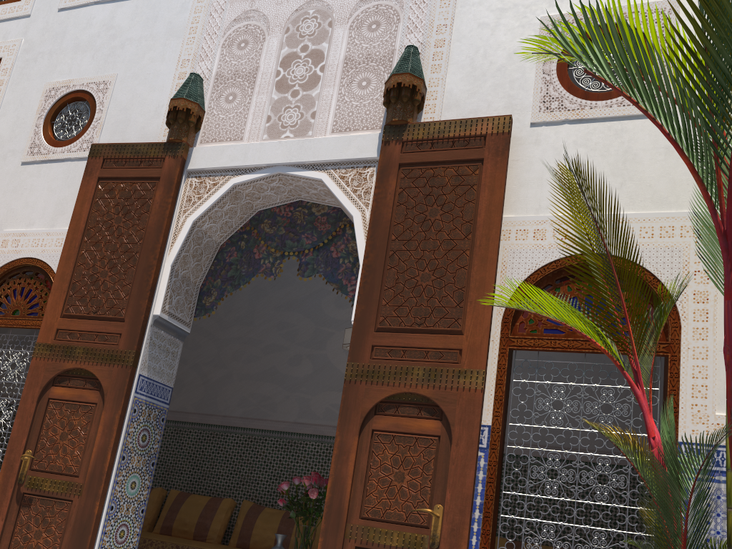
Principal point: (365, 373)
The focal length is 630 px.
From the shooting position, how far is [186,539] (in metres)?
4.94

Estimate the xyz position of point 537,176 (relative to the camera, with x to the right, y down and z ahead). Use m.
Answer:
(0.72, -0.82, 2.63)

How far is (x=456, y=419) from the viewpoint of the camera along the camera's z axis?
2387 millimetres

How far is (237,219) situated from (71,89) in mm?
1441

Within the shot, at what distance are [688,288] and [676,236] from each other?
0.71 ft

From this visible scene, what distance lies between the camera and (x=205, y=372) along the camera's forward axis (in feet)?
18.6

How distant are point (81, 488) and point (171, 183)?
5.11 feet

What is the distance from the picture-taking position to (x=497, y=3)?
2930 millimetres

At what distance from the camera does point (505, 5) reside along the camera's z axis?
2910mm

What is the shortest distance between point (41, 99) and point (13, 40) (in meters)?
0.64

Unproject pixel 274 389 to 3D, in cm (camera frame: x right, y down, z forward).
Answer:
(-79, 14, 540)

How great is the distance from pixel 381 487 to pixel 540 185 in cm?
141

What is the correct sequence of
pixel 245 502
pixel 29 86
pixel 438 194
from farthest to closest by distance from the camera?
pixel 245 502 > pixel 29 86 > pixel 438 194

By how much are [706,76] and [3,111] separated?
4039 millimetres

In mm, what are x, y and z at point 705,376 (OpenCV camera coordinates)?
(1197, 10, 2210)

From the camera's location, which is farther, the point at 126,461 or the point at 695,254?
the point at 126,461

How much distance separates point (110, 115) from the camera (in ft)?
11.7

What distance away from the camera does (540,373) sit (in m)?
4.71

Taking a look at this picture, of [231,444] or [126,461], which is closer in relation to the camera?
[126,461]

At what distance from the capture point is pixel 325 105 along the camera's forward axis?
308cm

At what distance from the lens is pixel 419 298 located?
101 inches

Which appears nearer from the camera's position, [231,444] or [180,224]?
[180,224]

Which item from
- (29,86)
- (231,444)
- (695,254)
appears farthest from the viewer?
(231,444)
